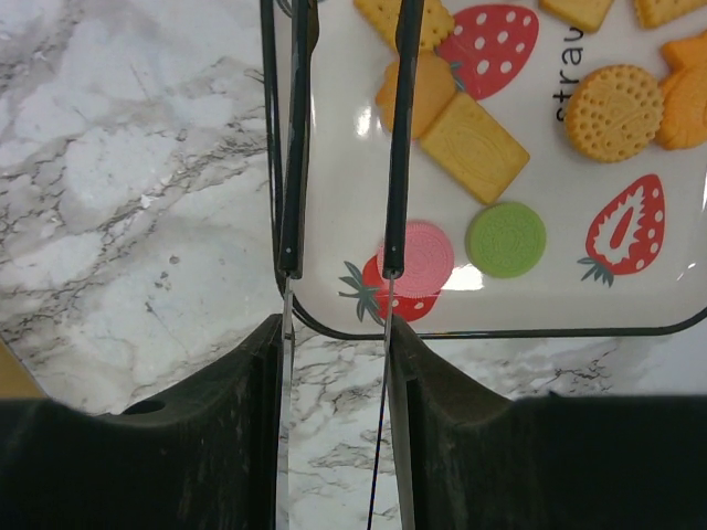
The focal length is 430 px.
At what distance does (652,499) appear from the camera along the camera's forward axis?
0.03 metres

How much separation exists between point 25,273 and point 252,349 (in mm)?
233

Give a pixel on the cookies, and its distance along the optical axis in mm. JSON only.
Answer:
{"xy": [473, 133], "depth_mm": 225}

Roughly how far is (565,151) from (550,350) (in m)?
0.12

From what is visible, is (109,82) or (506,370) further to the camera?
(506,370)

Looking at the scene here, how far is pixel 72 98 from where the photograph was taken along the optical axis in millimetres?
235

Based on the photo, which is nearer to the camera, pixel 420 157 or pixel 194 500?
pixel 194 500

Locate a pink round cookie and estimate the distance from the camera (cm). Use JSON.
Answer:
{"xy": [422, 252], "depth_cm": 25.0}

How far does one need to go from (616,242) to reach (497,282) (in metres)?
0.07

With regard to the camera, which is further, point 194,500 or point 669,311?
point 669,311

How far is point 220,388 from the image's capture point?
8.3cm

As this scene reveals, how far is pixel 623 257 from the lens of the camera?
258mm

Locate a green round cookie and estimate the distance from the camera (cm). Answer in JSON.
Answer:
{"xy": [506, 239], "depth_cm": 24.7}

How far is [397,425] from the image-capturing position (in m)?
0.10

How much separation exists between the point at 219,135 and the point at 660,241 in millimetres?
265

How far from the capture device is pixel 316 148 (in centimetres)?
24.1

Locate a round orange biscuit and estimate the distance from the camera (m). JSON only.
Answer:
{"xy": [614, 105], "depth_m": 0.219}

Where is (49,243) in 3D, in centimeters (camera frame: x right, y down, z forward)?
(-18.3, -1.5, 25.5)

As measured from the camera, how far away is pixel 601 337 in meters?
0.28

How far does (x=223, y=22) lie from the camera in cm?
22.7

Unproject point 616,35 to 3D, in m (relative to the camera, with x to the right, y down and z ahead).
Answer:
(0.138, -0.124, 0.227)
